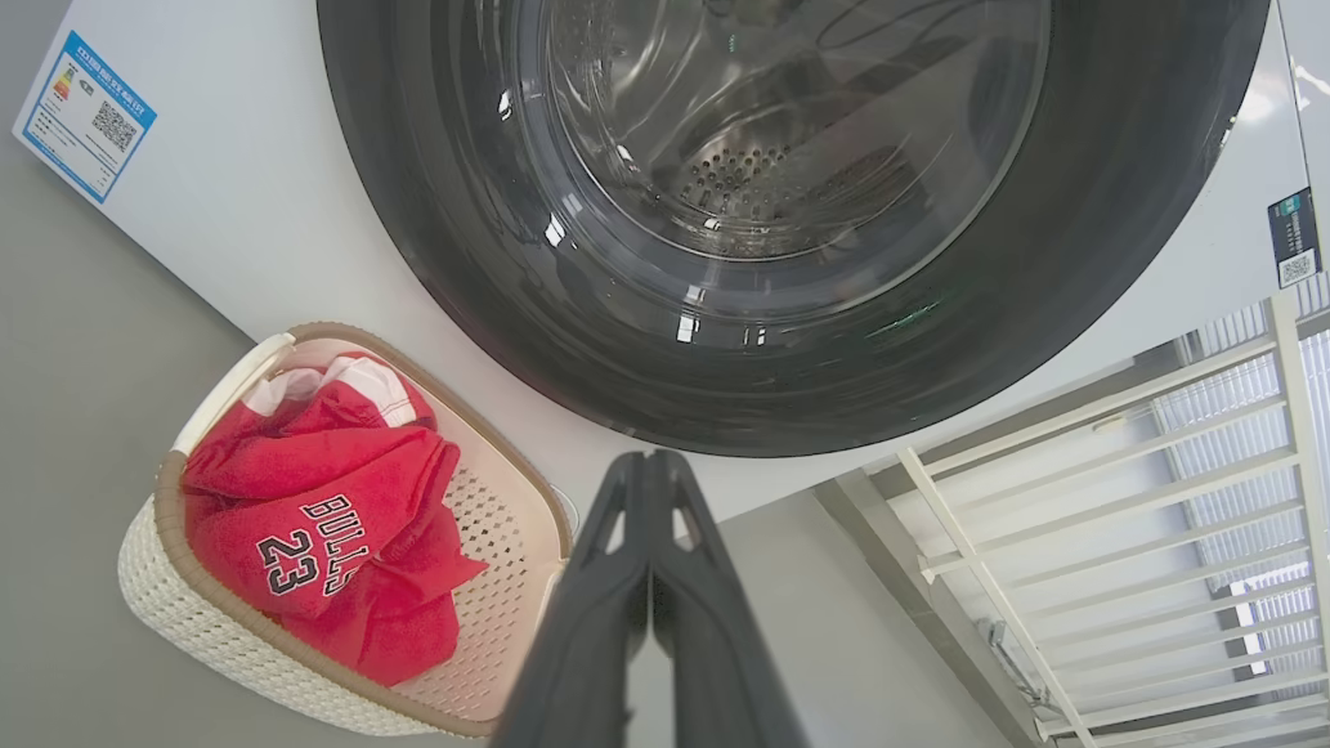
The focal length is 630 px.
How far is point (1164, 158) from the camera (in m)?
0.323
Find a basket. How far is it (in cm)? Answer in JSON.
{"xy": [501, 500], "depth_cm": 56.4}
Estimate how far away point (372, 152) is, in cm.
38.3
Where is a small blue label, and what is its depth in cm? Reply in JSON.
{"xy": [89, 124], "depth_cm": 43.4}
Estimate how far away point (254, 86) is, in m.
0.402
